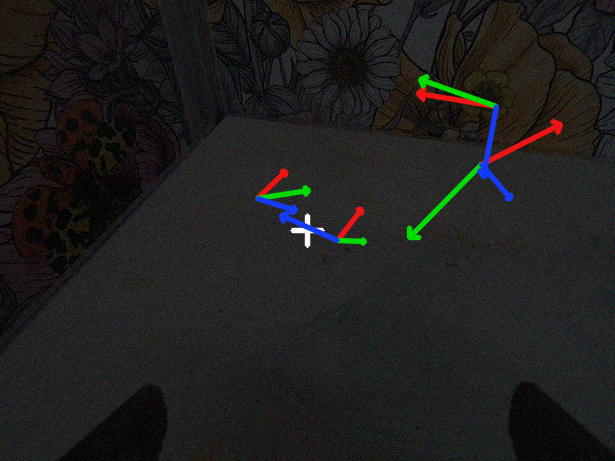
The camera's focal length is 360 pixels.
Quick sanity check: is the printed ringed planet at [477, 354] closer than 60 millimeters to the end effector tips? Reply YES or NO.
NO.

